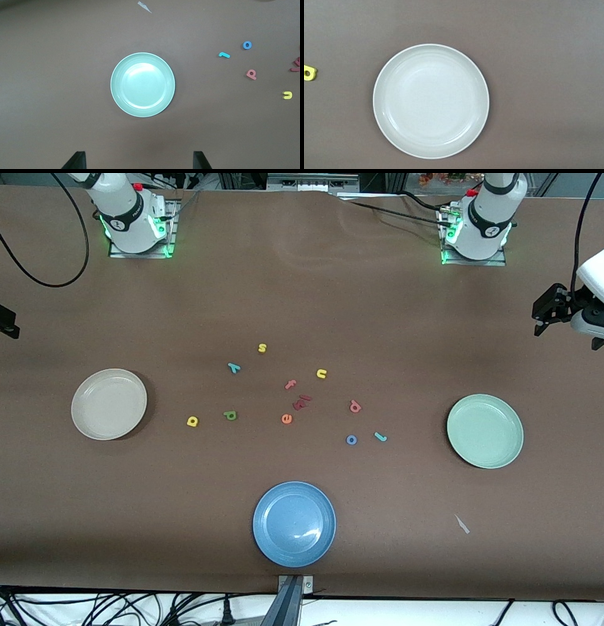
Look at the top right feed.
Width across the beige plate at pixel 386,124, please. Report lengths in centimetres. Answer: 20.0 centimetres.
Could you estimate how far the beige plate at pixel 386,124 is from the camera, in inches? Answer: 21.3 inches.
